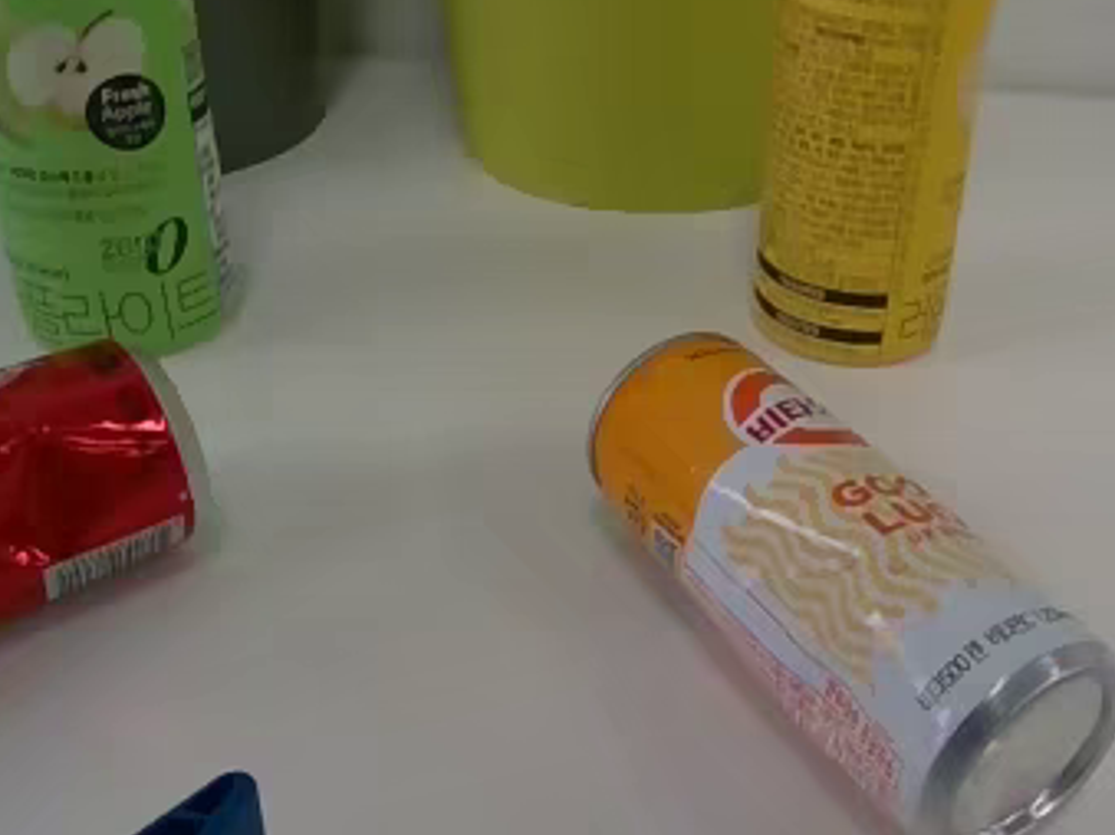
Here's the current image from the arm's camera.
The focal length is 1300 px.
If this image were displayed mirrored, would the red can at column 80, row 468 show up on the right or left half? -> right
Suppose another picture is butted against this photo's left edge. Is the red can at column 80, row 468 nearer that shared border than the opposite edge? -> yes
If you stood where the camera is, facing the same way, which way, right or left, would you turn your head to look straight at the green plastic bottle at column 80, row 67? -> left
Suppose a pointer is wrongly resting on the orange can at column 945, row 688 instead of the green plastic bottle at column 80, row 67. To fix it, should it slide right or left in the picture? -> left
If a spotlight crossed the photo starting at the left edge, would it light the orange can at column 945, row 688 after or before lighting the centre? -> after
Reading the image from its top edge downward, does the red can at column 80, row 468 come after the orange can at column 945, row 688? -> no
